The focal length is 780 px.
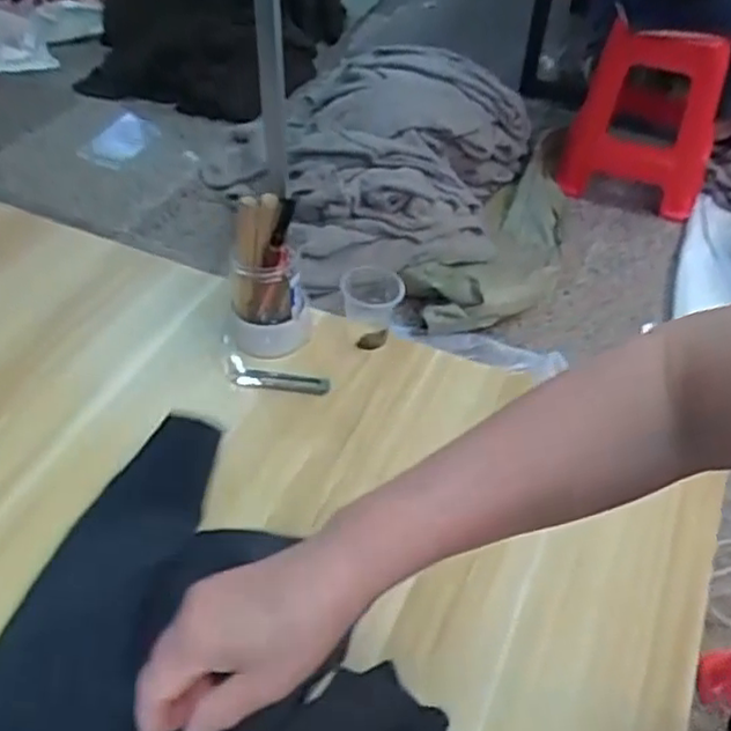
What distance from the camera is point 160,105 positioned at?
237.0 centimetres

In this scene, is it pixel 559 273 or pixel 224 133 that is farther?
pixel 224 133

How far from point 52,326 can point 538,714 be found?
1.937 feet

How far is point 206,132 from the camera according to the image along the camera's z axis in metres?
2.305

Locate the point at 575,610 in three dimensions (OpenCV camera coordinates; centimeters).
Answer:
(17.0, 19.8, 63.3)

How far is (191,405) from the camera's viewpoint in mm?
734

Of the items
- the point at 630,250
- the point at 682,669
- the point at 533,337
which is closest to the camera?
the point at 682,669

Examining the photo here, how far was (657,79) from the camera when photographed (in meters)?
2.521

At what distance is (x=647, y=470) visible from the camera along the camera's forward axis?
0.373 meters

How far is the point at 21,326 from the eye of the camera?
2.609 ft

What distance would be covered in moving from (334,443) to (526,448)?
39.9 cm

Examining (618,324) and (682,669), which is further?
(618,324)

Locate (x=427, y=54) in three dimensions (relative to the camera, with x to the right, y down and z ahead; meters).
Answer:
(0.184, -0.925, 2.327)

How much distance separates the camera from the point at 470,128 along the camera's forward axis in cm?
213.1

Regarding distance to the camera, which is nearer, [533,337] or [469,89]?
[533,337]

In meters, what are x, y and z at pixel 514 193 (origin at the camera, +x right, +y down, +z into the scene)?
(0.433, -0.500, 2.274)

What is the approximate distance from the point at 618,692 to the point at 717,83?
2048 mm

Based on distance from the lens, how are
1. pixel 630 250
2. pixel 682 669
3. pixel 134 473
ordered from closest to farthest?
pixel 682 669 < pixel 134 473 < pixel 630 250

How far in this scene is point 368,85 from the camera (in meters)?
2.221

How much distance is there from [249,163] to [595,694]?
1993mm

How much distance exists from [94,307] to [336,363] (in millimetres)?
270

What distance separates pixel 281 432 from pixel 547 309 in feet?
4.395

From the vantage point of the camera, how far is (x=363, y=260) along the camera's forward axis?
1.937 m
